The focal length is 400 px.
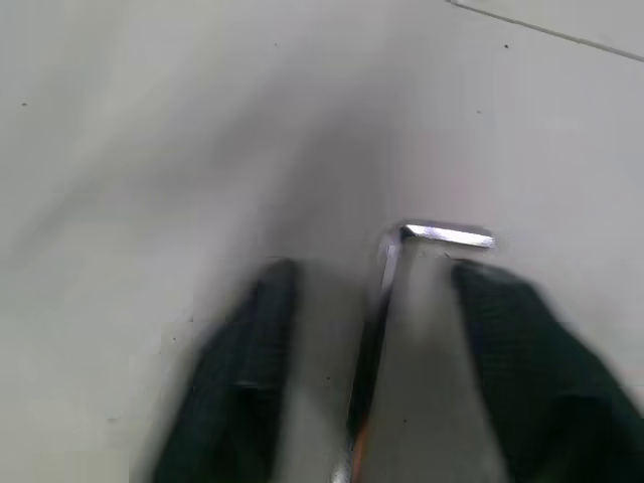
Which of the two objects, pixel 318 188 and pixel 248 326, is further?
pixel 318 188

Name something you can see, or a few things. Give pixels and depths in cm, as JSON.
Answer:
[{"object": "loose hex key", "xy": [388, 276], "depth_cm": 10.2}]

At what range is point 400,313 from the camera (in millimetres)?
98

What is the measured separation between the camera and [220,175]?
113 mm

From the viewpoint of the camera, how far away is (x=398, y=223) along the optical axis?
0.348ft

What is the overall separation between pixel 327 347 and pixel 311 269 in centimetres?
2.0

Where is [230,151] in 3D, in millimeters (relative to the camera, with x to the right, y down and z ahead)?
(-25, -26, 115)

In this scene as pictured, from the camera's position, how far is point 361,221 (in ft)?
0.352

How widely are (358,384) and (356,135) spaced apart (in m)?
0.069

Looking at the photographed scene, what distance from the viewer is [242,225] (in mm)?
109

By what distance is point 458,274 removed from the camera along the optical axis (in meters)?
0.089

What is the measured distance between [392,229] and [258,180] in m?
0.040

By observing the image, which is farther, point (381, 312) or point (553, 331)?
point (381, 312)

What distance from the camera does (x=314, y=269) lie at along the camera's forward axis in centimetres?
10.3

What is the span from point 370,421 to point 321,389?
1.3 cm

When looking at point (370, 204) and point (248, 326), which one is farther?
point (370, 204)

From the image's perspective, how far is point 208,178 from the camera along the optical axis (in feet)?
0.370

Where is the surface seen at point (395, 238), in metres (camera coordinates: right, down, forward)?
(0.021, 0.000, 0.105)
